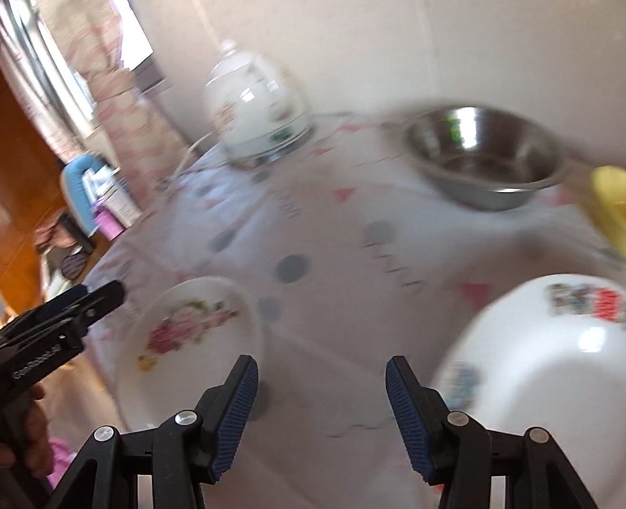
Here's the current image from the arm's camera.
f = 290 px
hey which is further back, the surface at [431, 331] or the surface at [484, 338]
The surface at [431, 331]
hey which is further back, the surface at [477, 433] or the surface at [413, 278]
The surface at [413, 278]
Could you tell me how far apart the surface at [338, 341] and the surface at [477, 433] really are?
137 millimeters
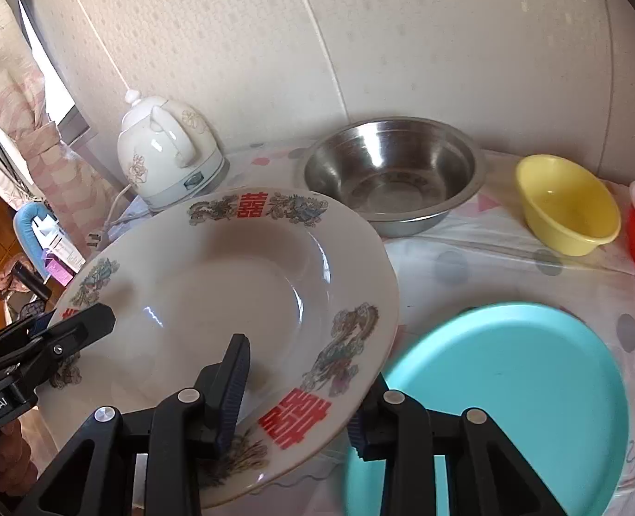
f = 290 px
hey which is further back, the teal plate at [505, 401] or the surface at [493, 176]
The surface at [493, 176]
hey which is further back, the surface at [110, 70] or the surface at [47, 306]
The surface at [47, 306]
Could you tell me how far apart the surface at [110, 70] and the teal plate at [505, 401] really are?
728 millimeters
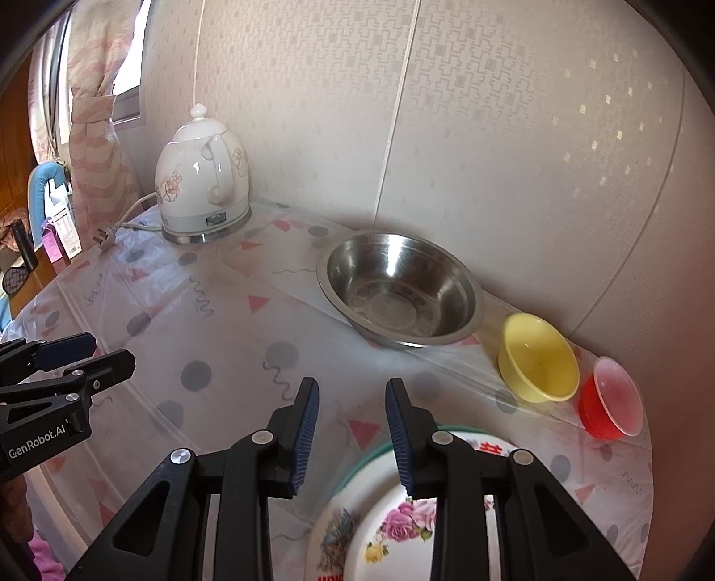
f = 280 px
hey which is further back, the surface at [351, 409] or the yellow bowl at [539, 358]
The yellow bowl at [539, 358]
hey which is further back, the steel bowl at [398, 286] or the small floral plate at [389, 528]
The steel bowl
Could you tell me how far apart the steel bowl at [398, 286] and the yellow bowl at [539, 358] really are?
199 millimeters
